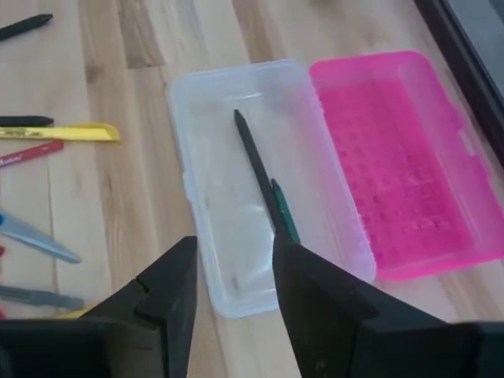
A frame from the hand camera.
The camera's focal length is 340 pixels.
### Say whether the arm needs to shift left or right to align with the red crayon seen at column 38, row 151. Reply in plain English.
In this image, the red crayon seen at column 38, row 151 sits on the gripper's left.

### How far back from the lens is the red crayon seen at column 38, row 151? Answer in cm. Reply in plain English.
The camera is separated from the red crayon seen at column 38, row 151 by 31.8 cm.

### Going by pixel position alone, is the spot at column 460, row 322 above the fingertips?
No.

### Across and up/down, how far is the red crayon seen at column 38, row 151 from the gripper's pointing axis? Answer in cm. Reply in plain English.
The alignment correction needed for the red crayon seen at column 38, row 151 in the gripper's own frame is 16.5 cm left and 2.2 cm down.

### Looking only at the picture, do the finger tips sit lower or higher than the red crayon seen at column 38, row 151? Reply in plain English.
The finger tips are lower in the picture.

